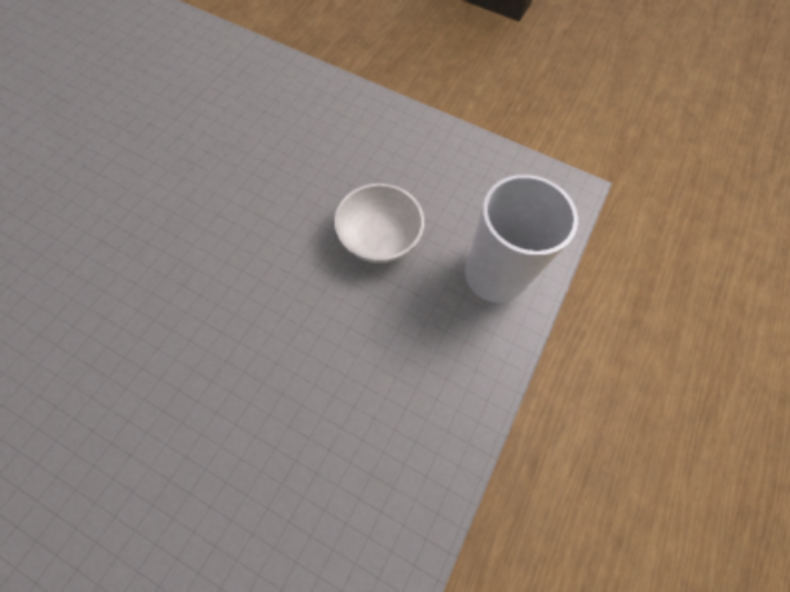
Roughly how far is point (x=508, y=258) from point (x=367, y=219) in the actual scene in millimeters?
167
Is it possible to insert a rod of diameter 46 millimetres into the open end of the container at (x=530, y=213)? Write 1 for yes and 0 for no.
1
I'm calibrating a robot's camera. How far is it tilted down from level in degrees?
67
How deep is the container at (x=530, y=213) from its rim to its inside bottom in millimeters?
102
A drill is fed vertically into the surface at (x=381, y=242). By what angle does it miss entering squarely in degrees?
0
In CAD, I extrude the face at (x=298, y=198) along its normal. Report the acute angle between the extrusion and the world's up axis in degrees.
0
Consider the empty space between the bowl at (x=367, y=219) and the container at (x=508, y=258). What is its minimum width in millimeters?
47
